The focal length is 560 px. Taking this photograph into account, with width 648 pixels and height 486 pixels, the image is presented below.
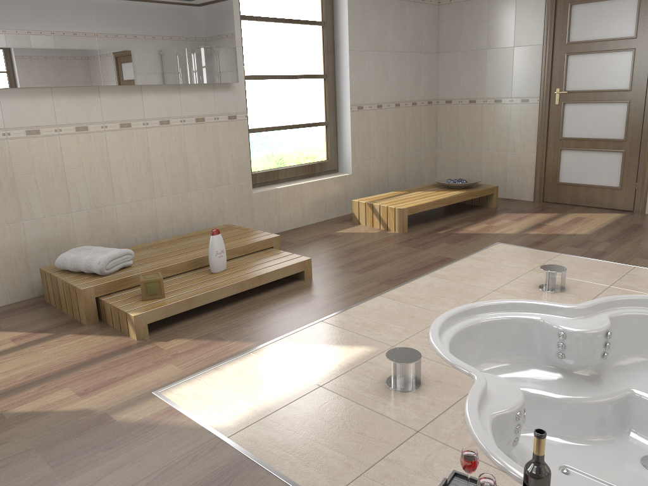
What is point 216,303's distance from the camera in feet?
11.1

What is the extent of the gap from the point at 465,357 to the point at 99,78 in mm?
2846

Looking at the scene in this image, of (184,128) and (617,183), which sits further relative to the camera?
(617,183)

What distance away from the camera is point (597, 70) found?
526 cm

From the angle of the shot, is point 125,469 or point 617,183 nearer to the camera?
point 125,469

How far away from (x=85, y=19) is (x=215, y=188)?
4.95 ft

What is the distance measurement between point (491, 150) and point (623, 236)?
2.01 metres

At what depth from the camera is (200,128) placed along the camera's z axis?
430 cm

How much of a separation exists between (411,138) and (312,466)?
4.86 metres

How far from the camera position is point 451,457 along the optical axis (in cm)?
190

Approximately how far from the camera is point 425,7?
6.05 meters

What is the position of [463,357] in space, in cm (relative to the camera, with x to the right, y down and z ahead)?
(77, 64, 310)

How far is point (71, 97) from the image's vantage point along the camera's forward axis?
3.59 meters

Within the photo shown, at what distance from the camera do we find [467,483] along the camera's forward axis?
1.70m

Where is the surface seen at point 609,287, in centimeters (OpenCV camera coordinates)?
(173, 27, 340)

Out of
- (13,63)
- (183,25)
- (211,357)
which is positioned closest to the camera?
(211,357)

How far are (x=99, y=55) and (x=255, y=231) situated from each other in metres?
1.57

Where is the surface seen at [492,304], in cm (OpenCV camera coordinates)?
(96, 35, 319)

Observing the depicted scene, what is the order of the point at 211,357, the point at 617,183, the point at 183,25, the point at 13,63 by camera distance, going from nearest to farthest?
the point at 211,357 < the point at 13,63 < the point at 183,25 < the point at 617,183

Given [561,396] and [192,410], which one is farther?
[561,396]

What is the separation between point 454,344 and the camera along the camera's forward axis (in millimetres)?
2997

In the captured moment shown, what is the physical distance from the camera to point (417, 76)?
615 cm

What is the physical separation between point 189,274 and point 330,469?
1.94m
